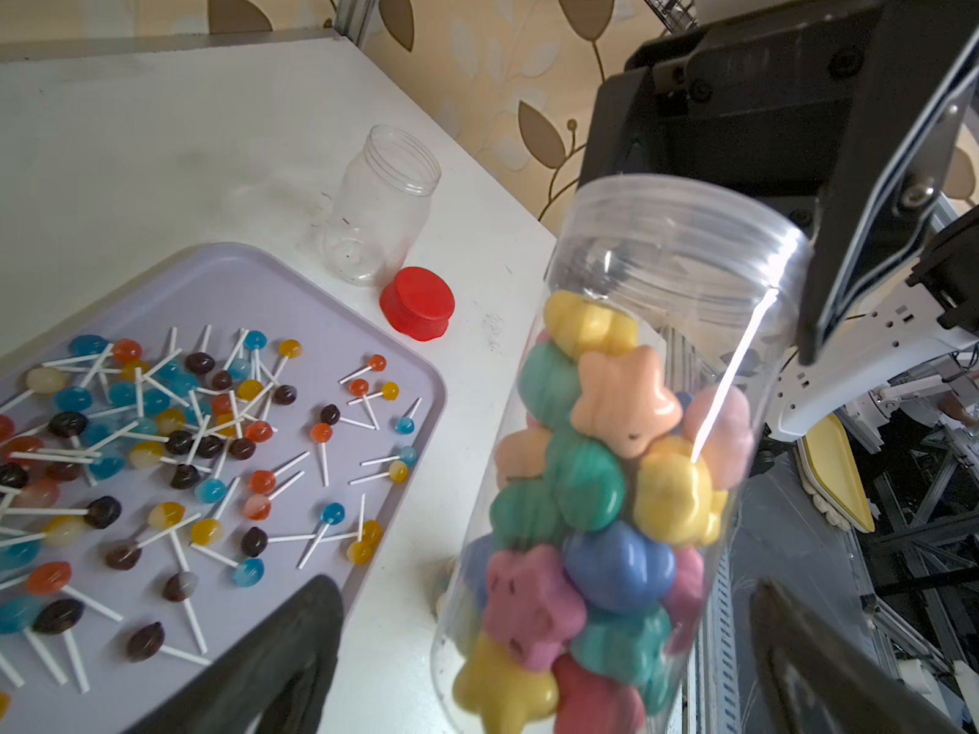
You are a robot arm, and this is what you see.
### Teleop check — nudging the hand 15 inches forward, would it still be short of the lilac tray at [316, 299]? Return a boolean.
false

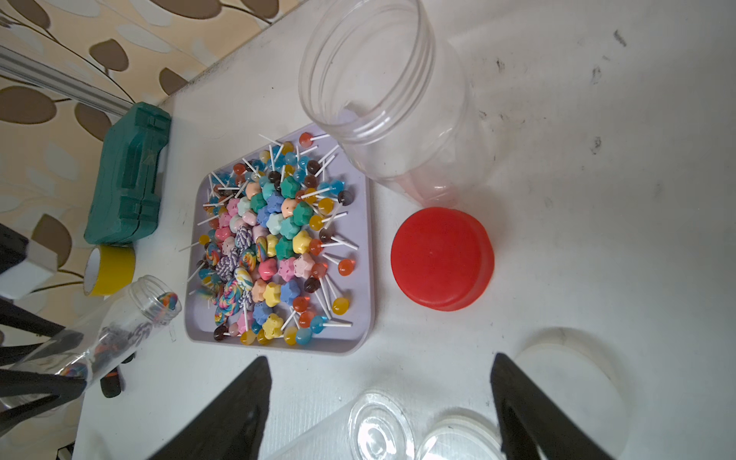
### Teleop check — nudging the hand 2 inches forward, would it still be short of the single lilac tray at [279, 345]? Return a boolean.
true

